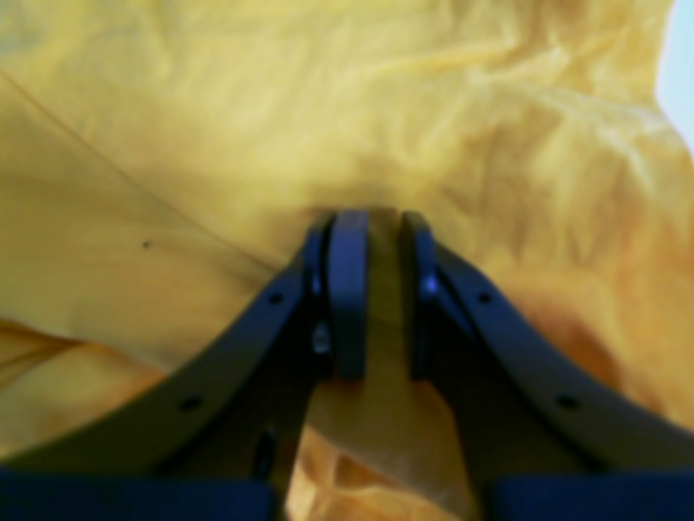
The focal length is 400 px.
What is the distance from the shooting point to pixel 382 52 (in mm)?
113

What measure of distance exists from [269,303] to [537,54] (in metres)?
0.104

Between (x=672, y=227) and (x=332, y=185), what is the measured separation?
0.312ft

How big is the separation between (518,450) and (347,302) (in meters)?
0.042

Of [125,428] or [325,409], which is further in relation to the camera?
[325,409]

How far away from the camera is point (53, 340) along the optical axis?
0.396ft

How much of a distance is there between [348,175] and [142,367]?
0.080m

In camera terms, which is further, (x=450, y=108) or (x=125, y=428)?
(x=450, y=108)

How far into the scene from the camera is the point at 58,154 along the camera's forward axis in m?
0.122

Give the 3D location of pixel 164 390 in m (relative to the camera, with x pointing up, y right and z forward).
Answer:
(-0.019, -0.027, 0.062)

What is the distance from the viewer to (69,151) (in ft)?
0.400

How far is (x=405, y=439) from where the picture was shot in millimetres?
102

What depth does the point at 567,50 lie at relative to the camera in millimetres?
113

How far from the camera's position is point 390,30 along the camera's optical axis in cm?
11.5

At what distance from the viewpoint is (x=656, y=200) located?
10.1 centimetres

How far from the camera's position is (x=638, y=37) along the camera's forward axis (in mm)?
111

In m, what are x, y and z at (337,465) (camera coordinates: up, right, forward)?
(-0.054, -0.002, 0.105)

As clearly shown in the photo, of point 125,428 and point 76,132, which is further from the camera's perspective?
point 76,132

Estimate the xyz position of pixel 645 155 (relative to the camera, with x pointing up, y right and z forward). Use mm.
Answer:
(29, 83, 103)

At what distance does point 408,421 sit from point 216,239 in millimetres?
74

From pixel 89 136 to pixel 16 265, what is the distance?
42mm
